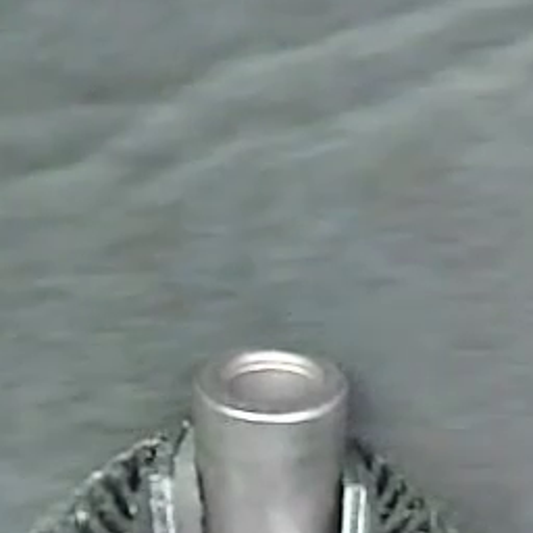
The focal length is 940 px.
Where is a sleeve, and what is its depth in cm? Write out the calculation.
Pixel: (269, 496)
Edges: (205, 502), (336, 502)
Size in the image = 336 - 205 = 131 px
True size ~ 1.6 cm
Depth = focal length * true size / size in the image = 940 * 1.6 / 131 = 11.5 cm
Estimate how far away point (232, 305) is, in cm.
12.0
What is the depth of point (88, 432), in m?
0.129
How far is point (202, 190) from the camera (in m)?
0.113
